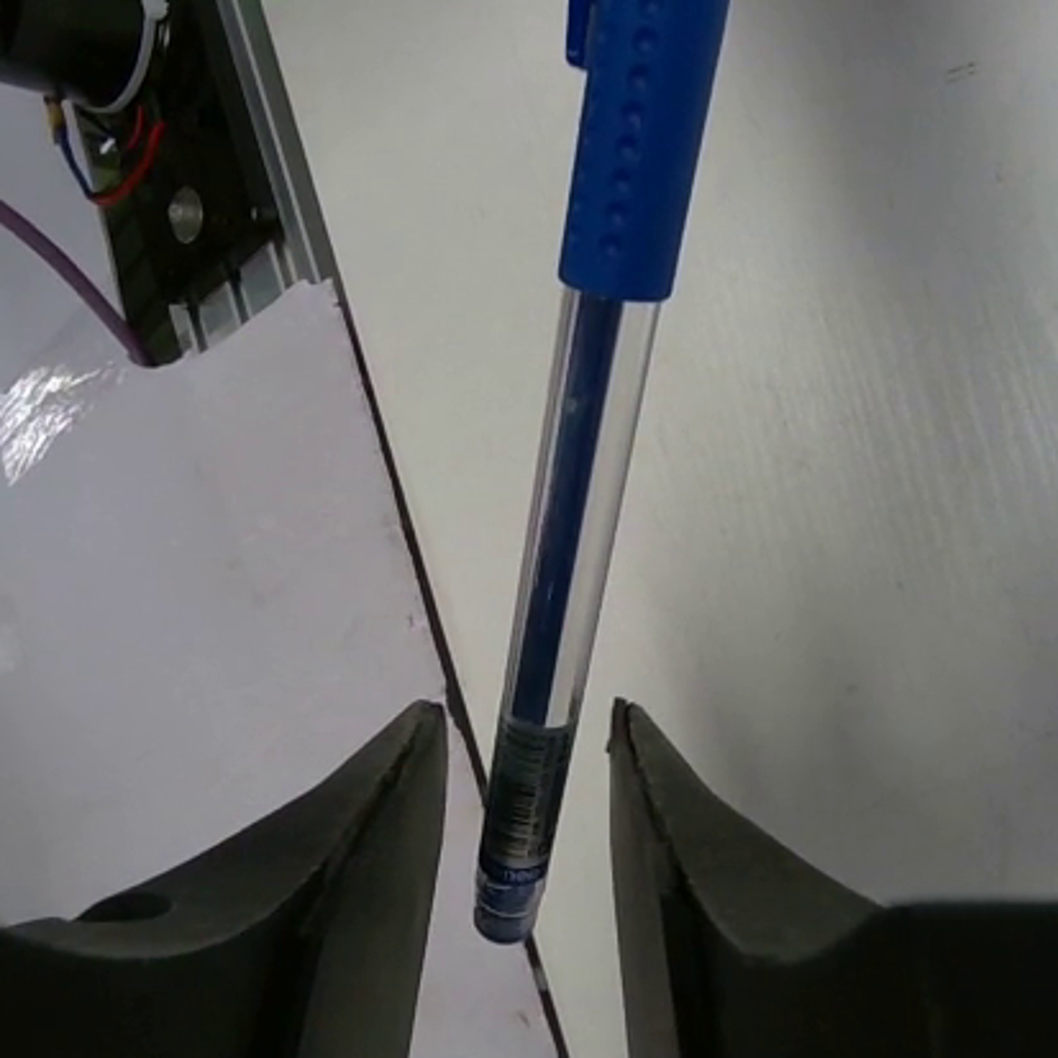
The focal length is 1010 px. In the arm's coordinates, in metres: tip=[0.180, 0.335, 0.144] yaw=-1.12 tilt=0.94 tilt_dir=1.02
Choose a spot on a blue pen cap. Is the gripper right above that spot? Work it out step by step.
Blue pen cap: pixel (646, 42)
Where the gripper would land: (851, 627)
Offset right in the image ≈ 0.050 m (measured parallel to the ground, though from here the point appears left of the landing spot)
Offset up in the image ≈ 0.068 m
Image right, in the arm's axes = (cos(yaw), sin(yaw)) = (cos(-1.12), sin(-1.12)) = (0.436, -0.900)
Image up, in the arm's axes = (-sin(yaw), cos(yaw)) = (0.900, 0.436)
Move = offset right * image right + offset up * image up = 0.050 * (0.436, -0.900) + 0.068 * (0.900, 0.436) = (0.083, -0.015) m
Target = tip + move = (0.180, 0.335) + (0.083, -0.015) = (0.263, 0.320) m
Distance to move = sqrt(0.083^2 + (-0.015)^2) = 0.084 m
Lined up (within 0.02 m)? 0.084 >= 0.02, so no
